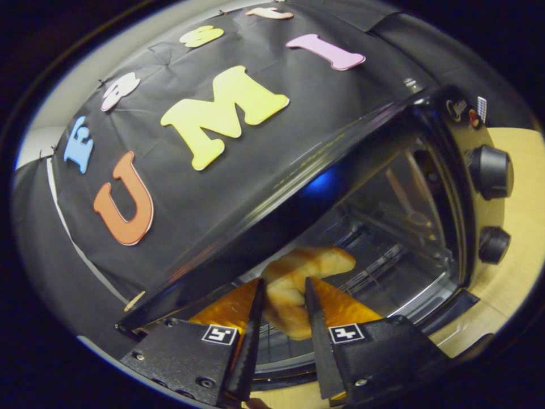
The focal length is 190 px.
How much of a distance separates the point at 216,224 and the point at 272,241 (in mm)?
434

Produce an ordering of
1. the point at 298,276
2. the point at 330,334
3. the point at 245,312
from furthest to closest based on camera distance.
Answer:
the point at 298,276
the point at 245,312
the point at 330,334

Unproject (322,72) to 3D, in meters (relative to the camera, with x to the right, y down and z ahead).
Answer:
(0.154, -0.494, 0.433)

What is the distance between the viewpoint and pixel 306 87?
449 mm

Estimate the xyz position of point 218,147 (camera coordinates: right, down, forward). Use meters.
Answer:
(-0.155, -0.183, 0.483)

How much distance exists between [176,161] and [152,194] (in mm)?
138

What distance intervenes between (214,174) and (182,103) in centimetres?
32.2

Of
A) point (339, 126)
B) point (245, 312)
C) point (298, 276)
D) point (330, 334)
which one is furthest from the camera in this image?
point (339, 126)

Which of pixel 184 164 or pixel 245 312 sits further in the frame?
pixel 184 164

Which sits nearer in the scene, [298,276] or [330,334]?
[330,334]

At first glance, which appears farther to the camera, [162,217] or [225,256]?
[162,217]

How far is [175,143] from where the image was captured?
479mm

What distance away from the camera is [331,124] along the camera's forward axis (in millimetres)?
459

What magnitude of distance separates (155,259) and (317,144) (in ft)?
2.06

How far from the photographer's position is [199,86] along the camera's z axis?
0.46 metres

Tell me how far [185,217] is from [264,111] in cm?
41.8

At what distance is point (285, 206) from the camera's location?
85 mm

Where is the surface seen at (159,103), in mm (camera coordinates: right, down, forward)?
(-415, -415, 462)

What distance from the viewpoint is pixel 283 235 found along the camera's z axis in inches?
3.57

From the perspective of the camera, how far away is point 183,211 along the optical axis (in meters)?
0.49

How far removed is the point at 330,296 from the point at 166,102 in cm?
73.1

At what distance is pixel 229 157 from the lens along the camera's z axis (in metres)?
0.48

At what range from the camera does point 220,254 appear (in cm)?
8.9
